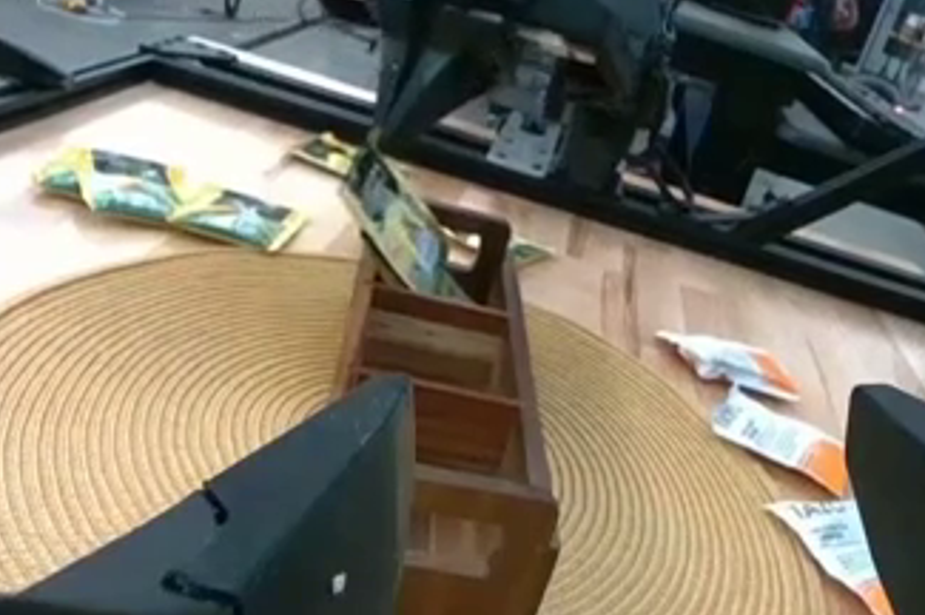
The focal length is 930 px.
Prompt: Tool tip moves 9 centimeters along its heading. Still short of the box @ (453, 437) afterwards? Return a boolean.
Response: True

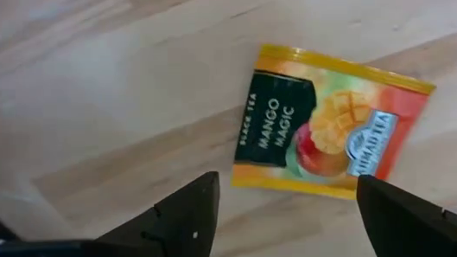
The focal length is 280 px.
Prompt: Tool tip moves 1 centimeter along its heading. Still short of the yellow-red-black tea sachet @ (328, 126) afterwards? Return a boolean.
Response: True

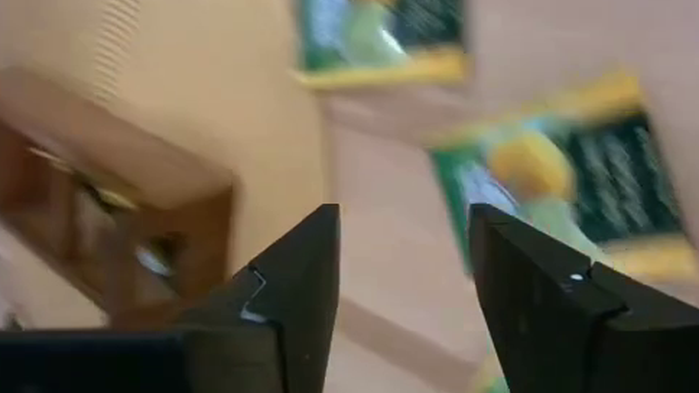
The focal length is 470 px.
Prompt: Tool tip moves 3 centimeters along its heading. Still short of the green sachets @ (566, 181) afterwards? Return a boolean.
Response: True

